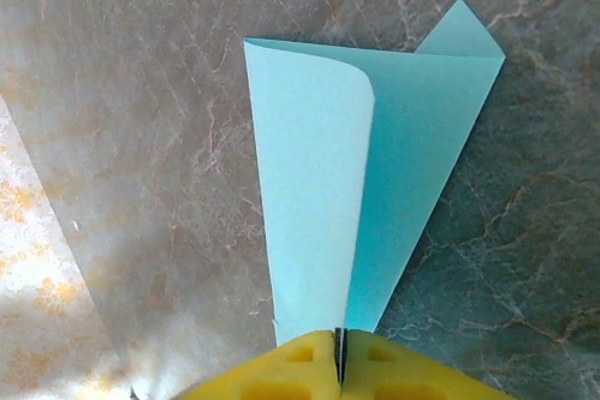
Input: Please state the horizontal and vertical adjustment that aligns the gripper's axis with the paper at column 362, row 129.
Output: The in-plane displacement from the gripper axis to the paper at column 362, row 129 amounts to 0.3 centimetres right and 3.7 centimetres up.
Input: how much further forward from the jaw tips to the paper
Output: The approach-axis offset between the TCP and the paper is 2.9 centimetres.
